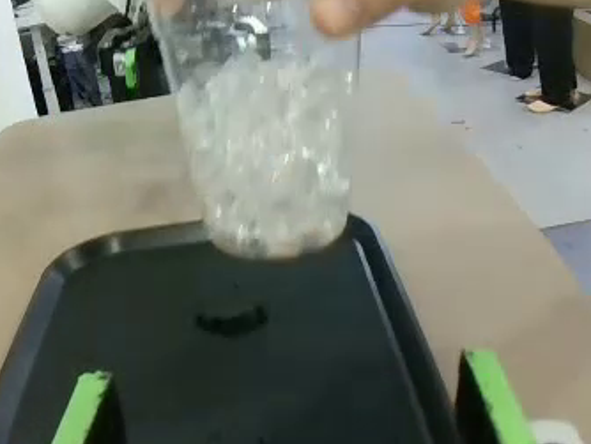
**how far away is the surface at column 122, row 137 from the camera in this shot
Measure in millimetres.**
765 millimeters

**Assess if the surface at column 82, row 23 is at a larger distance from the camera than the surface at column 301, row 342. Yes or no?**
yes

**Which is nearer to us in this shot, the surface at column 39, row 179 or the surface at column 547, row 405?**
the surface at column 547, row 405

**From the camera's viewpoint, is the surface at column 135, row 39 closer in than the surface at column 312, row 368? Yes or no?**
no

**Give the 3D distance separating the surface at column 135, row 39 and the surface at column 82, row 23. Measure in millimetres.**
154 millimeters

